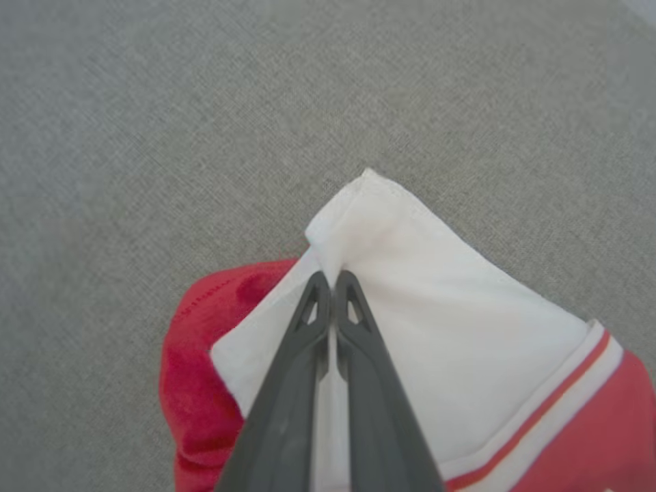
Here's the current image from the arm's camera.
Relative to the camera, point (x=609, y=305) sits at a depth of 14.3 cm.
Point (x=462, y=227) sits 14.6 cm from the camera.
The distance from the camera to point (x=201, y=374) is 12.1 cm.
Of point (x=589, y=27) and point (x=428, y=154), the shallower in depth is point (x=428, y=154).
